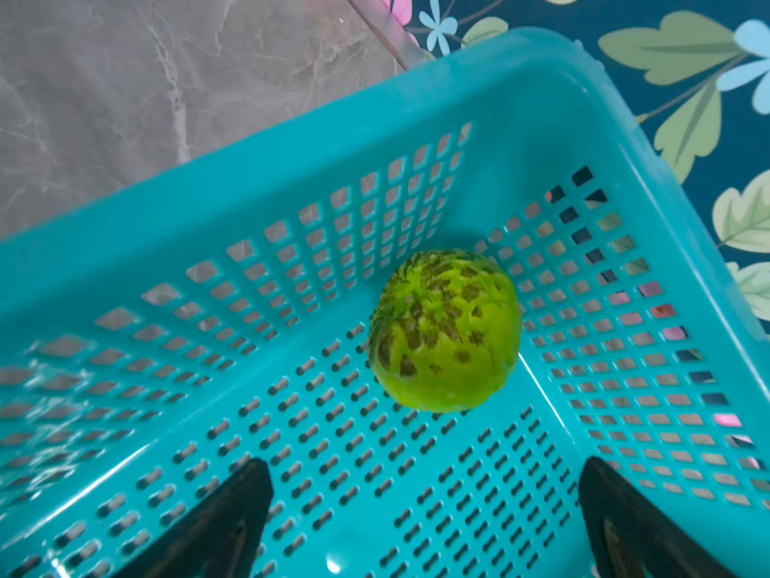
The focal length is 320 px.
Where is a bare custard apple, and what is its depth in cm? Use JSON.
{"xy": [445, 321], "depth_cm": 12.6}
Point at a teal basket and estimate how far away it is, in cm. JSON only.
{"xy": [262, 254], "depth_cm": 10.0}
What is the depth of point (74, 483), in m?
0.131
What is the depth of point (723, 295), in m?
0.118
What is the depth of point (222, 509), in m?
0.075
